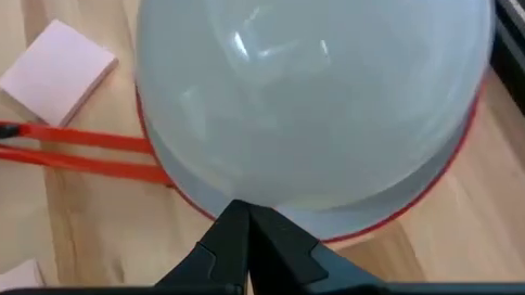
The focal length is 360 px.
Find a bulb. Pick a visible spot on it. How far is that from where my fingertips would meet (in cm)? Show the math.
Where the fingertips would meet: at (257, 218), depth ≈ 10.9 cm
Bulb: at (312, 61), depth ≈ 9.4 cm
Ahead = object depth − fingertip depth = 9.4 − 10.9 = -1.5 cm
Right of the fingertips ≈ 1.3 cm
Down from the fingertips ≈ -4.4 cm
Distance = √(ahead² + right² + down²) = √((-1.5)² + 1.3² + (-4.4)²) = 4.8 cm
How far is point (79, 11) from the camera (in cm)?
31.7
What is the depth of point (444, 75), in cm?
8.8
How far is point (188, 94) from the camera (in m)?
0.103
